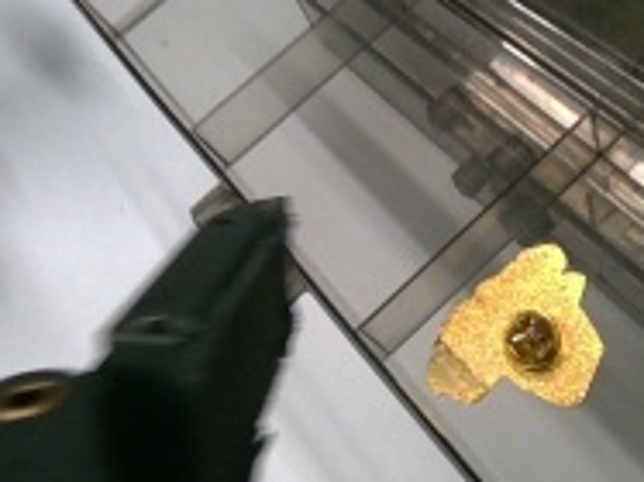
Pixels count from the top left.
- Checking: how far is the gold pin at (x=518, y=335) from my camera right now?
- 14.8 centimeters
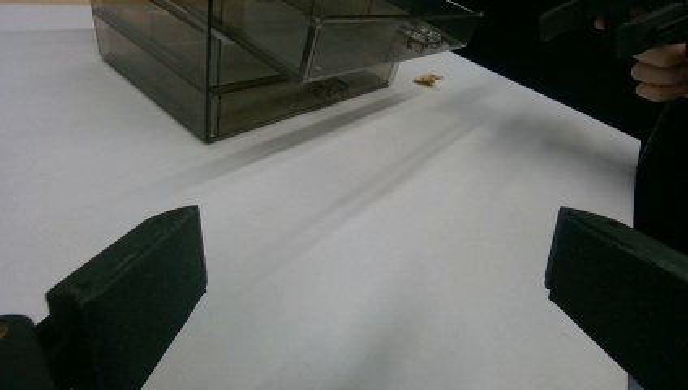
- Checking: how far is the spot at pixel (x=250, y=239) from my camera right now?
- 18.0 centimeters
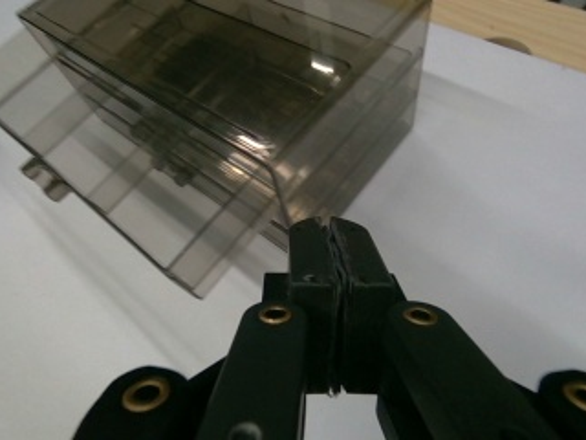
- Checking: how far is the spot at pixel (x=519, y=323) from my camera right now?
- 22.3 centimeters
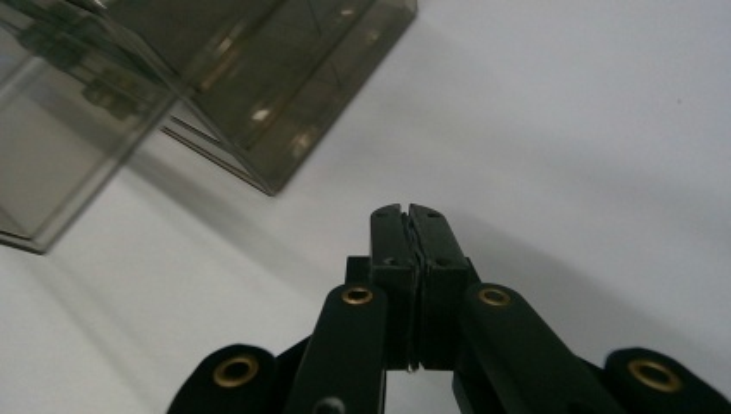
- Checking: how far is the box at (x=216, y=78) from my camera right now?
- 12.3 centimeters
